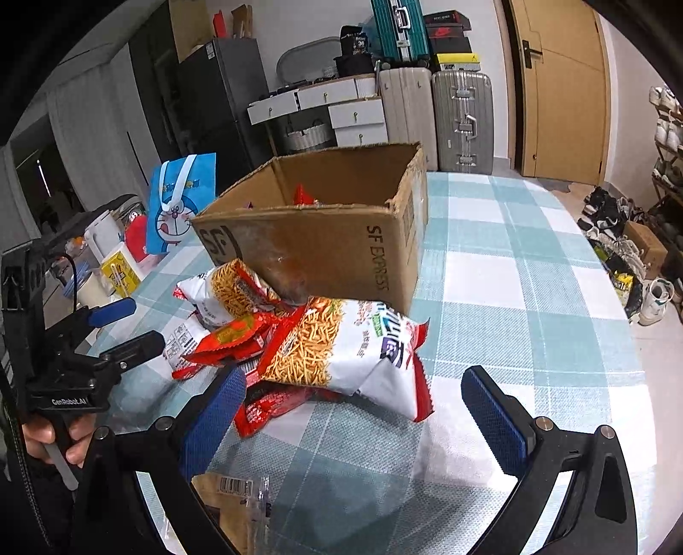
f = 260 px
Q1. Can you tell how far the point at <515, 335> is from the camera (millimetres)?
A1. Its depth is about 189 millimetres.

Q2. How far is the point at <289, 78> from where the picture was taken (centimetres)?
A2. 189.4 centimetres.

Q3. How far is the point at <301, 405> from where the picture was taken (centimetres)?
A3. Depth: 18.0 centimetres.

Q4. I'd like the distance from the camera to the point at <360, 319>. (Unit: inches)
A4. Around 6.5 inches.

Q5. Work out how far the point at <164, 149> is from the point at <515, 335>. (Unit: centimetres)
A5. I get 350.5 centimetres.

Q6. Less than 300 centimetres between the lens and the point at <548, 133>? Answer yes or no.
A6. Yes

